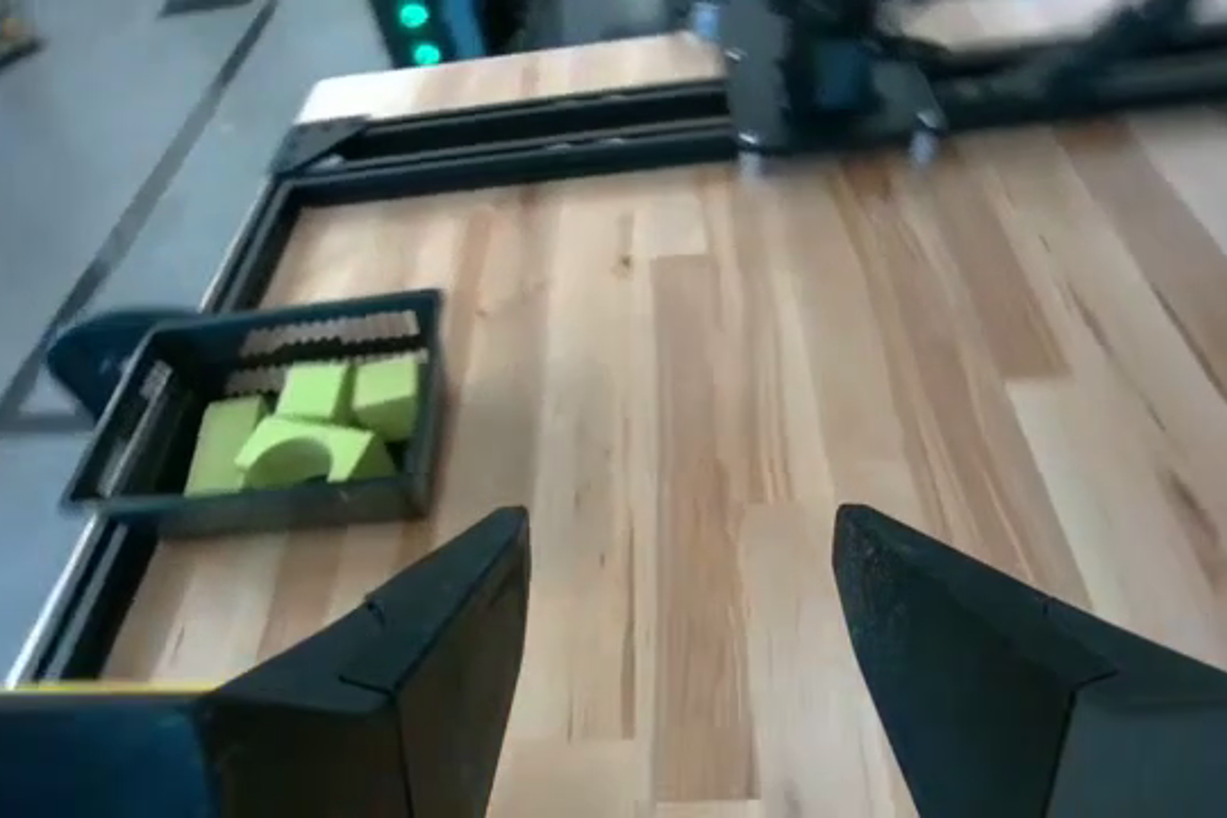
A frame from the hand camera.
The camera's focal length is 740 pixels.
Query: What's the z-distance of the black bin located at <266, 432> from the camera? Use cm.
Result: about 34.2 centimeters
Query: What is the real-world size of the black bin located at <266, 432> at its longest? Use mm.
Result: about 158 millimeters
